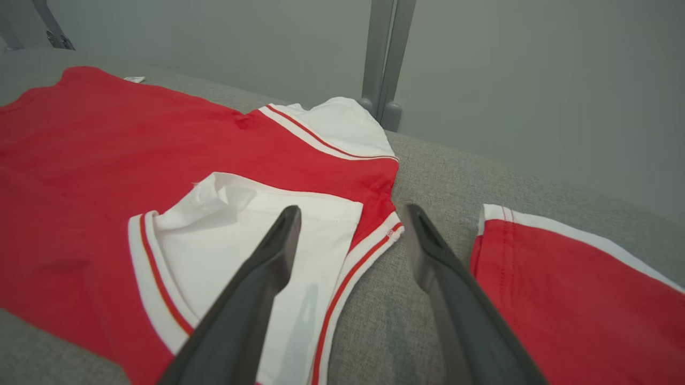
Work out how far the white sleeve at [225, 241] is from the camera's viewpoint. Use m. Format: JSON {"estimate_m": 0.169}
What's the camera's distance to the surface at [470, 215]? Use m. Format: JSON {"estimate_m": 0.215}
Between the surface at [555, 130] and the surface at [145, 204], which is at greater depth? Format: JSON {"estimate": "surface at [555, 130]"}
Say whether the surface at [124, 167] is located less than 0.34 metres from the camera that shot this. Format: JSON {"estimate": true}
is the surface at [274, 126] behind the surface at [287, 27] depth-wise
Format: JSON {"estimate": false}
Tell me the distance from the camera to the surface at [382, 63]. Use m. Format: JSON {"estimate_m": 0.479}
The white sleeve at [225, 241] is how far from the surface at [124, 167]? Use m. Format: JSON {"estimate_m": 0.113}
